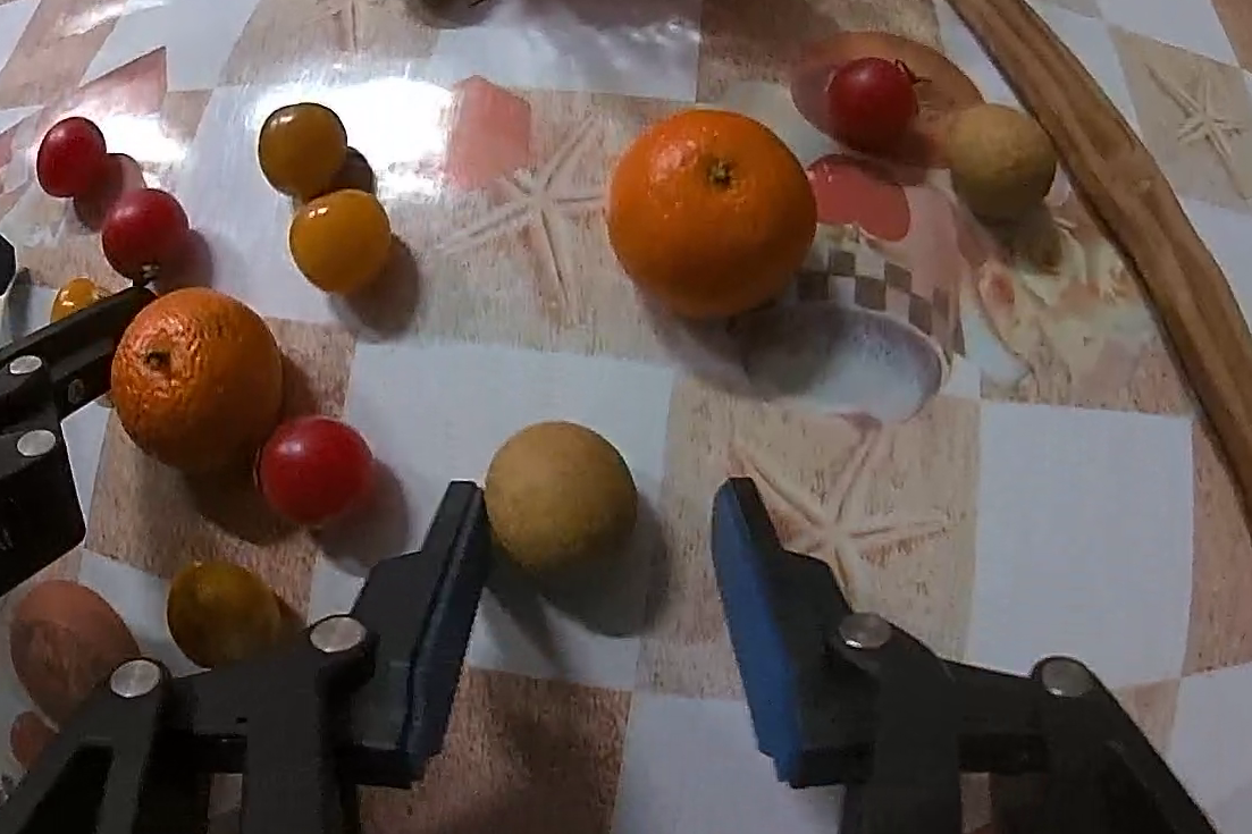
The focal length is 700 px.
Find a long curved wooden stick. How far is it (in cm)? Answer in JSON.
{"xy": [1171, 255], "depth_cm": 12.5}
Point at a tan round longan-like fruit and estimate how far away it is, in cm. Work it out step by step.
Location: (561, 495)
Edges: (489, 518), (628, 469)
Size in the image = √((628 - 489)² + (518 - 469)²) = 147 px
Actual size ≈ 2.5 cm
Distance = focal length · actual size / size in the image = 700 · 2.5 / 147 = 11.9 cm
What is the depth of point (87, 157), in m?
0.150
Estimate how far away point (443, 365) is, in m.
0.139
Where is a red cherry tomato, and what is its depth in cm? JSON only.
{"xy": [314, 469], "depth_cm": 11.5}
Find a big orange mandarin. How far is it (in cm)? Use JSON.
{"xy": [712, 213], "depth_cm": 11.4}
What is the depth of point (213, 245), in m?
0.151
